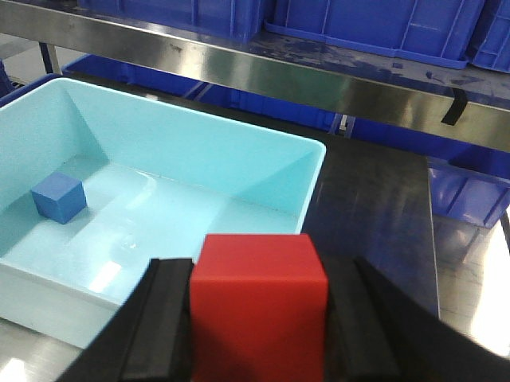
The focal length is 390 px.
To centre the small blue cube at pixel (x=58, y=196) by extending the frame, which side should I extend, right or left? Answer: left
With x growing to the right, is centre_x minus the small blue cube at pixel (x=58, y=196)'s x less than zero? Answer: no
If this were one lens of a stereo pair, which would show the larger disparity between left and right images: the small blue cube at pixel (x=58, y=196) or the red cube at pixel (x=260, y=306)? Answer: the red cube
